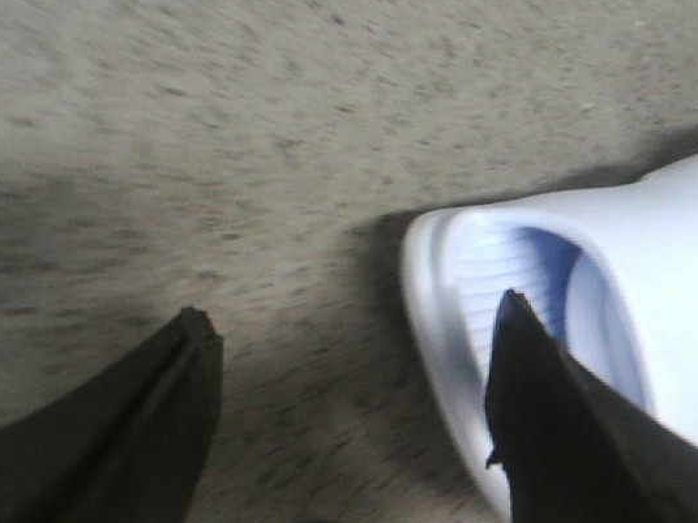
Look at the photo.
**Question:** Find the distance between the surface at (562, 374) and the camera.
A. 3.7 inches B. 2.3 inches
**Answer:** A

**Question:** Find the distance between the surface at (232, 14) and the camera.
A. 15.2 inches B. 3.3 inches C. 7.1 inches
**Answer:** C

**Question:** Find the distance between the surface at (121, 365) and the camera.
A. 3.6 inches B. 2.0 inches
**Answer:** A

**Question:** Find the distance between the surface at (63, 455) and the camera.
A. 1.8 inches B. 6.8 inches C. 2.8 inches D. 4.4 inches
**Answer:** C

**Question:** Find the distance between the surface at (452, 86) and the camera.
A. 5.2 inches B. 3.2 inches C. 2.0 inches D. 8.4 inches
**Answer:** D

